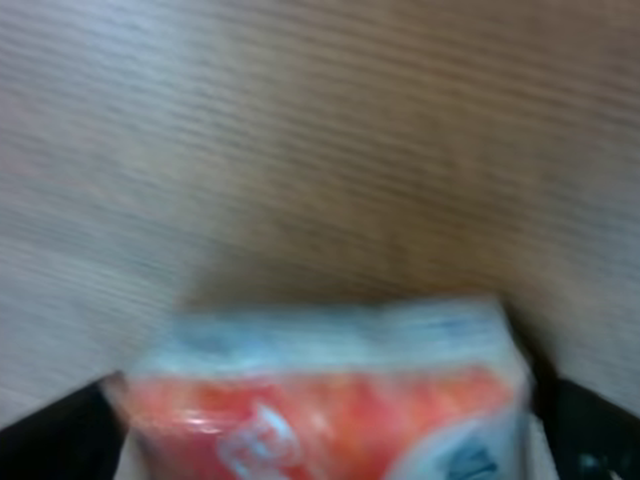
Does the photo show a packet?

yes

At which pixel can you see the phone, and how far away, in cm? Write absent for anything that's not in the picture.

absent

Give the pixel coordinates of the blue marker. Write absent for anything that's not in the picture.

absent

